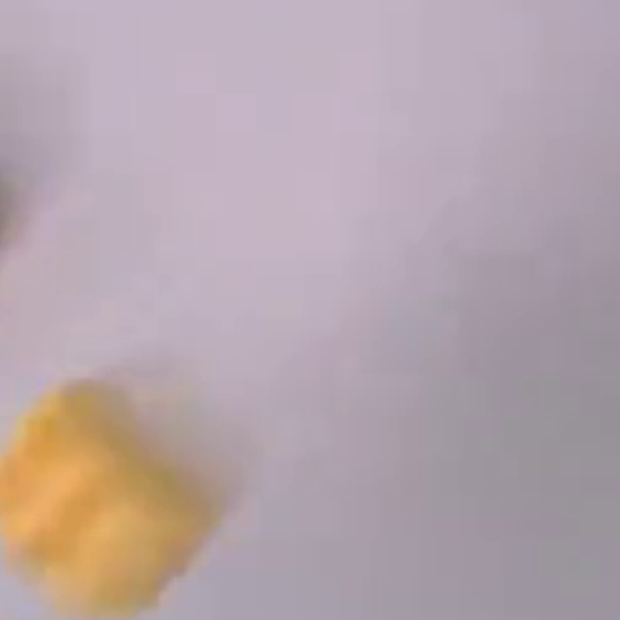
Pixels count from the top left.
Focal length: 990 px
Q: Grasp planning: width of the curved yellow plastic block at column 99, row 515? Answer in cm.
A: 5.0
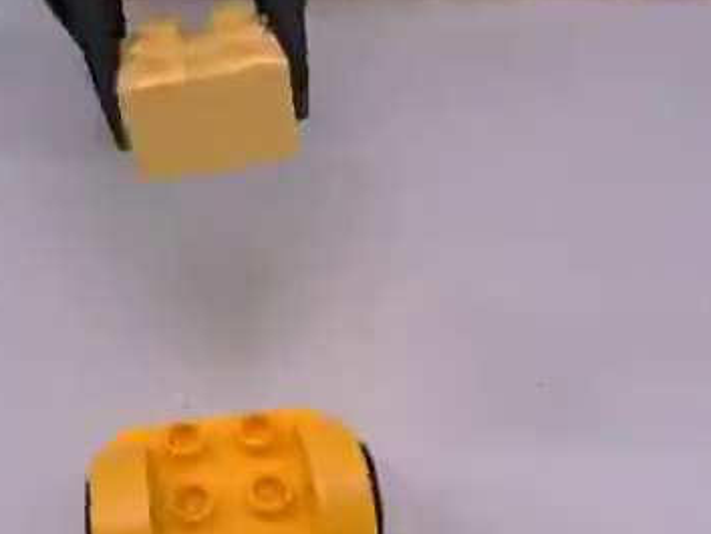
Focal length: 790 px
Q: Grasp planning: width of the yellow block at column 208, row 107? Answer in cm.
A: 3.2
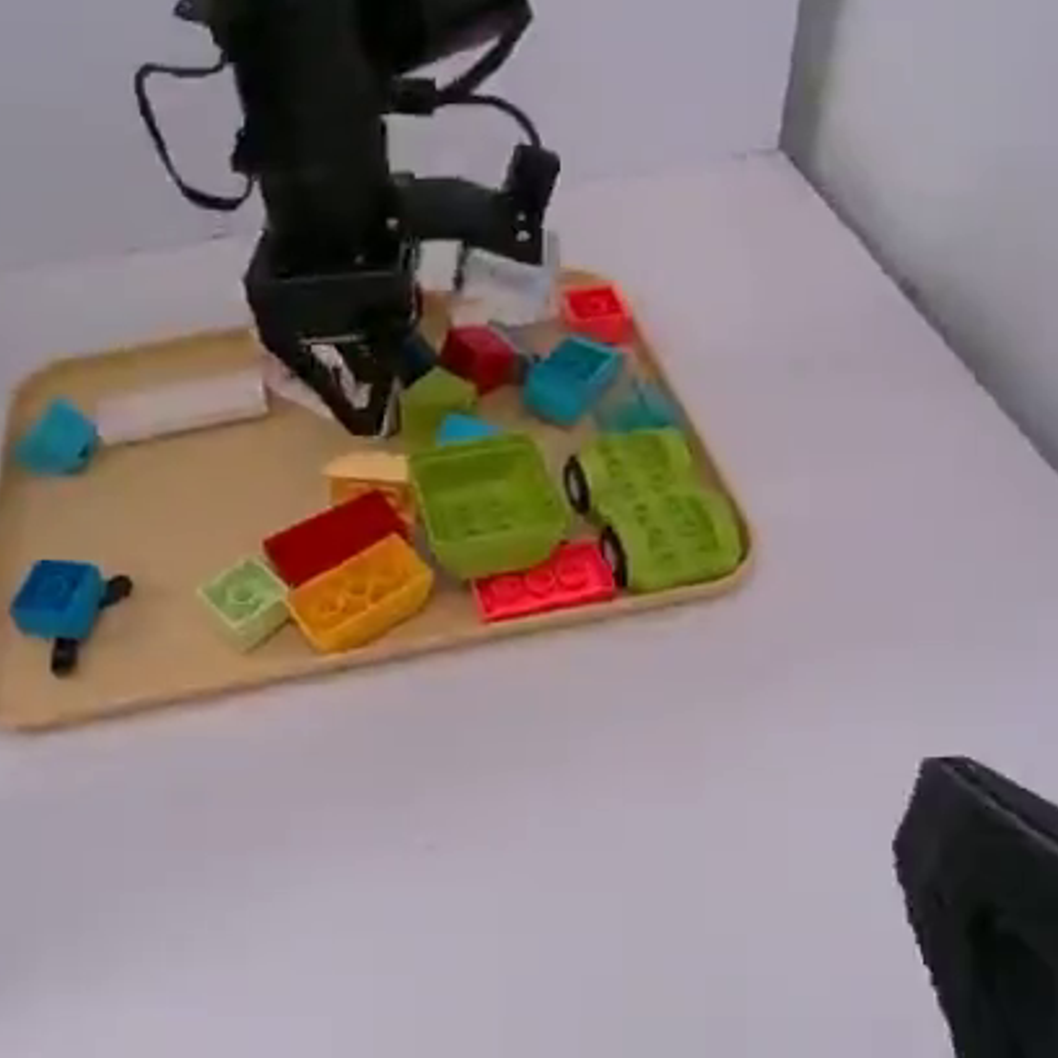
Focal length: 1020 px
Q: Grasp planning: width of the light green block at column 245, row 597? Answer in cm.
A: 3.4
